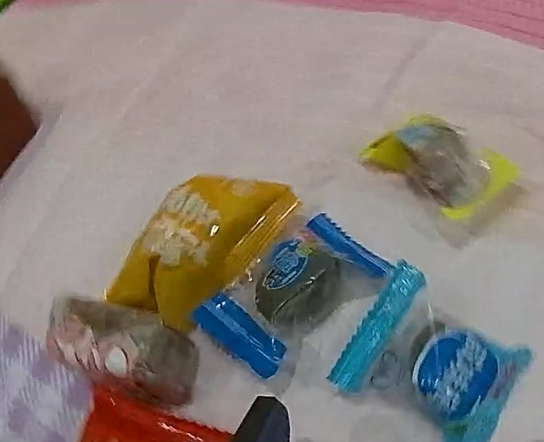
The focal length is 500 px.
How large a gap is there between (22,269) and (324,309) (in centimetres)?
15.8

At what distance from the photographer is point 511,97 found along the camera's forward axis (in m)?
0.213

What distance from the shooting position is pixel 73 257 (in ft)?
0.728

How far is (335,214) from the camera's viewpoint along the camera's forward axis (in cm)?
19.6

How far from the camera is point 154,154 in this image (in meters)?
0.248

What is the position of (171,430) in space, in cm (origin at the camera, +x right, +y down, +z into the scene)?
(-3.8, 6.9, 15.9)

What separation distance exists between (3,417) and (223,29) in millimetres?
249

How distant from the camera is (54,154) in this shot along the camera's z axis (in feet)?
0.907

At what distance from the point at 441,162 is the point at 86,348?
5.50 inches

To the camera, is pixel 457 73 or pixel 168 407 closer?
pixel 168 407

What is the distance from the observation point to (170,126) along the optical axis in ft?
0.846

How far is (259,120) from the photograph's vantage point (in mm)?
242

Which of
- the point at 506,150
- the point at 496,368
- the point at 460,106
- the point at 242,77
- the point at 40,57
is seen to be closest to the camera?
the point at 496,368

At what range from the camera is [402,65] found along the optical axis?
24.3 cm

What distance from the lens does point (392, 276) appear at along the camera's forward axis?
0.491 ft

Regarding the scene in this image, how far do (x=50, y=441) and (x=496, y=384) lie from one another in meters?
0.166

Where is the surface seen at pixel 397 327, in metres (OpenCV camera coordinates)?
(0.036, 0.031, 0.142)

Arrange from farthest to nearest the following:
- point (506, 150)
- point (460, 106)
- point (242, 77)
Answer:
point (242, 77)
point (460, 106)
point (506, 150)

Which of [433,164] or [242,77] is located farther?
[242,77]

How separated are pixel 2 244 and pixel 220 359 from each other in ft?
0.503

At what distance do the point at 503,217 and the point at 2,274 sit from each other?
0.776 feet

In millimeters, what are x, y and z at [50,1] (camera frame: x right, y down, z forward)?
(-245, -227, 454)

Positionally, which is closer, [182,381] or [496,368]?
[496,368]
